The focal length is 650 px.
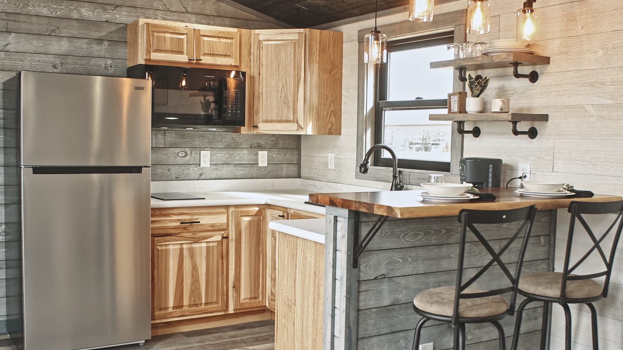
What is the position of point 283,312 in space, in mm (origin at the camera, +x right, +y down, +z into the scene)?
(-134, 653, 3095)

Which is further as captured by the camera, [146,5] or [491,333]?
[146,5]

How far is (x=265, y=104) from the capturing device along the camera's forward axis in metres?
4.55

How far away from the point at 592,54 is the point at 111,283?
282 centimetres

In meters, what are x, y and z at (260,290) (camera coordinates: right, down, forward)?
(-0.35, 0.79, 4.46)

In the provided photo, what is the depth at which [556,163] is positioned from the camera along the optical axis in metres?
3.16

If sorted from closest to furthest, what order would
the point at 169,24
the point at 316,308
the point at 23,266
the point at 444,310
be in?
the point at 444,310
the point at 316,308
the point at 23,266
the point at 169,24

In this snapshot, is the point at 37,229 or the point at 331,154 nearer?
the point at 37,229

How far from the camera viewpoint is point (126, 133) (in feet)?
12.4

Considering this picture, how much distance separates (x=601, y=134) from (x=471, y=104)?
664 mm

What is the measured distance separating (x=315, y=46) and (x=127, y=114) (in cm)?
144

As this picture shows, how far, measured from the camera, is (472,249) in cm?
293

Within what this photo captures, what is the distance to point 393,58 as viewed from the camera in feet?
14.5

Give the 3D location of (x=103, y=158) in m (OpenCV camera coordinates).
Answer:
(-1.18, -0.09, 3.70)

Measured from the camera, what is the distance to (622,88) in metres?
2.88

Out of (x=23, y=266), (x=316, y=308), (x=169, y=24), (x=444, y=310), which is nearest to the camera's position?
(x=444, y=310)

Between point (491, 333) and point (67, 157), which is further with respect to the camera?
point (67, 157)

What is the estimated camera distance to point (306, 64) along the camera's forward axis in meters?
4.53

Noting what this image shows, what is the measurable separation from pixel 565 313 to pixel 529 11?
4.51 ft

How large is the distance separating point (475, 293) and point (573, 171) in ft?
3.57

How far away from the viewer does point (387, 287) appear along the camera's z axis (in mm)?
2665

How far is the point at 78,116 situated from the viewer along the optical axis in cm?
362

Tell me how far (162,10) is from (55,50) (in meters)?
0.77
